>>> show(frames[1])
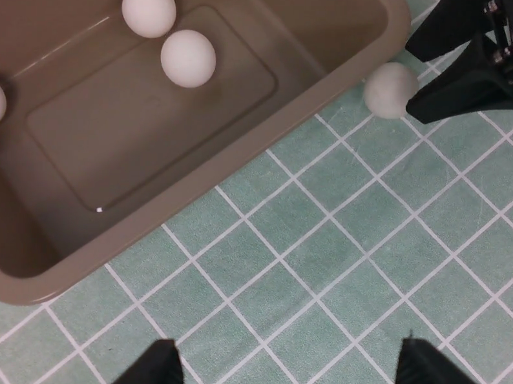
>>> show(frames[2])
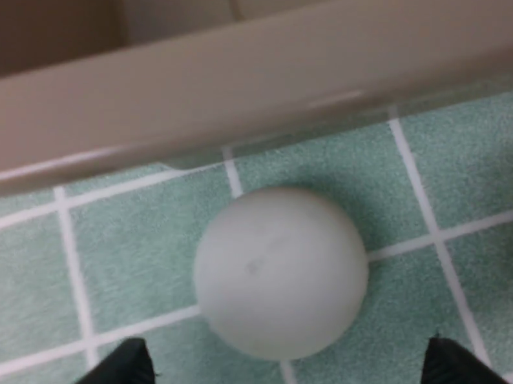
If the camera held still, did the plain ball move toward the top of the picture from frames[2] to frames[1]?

Yes

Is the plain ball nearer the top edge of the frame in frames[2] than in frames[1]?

No

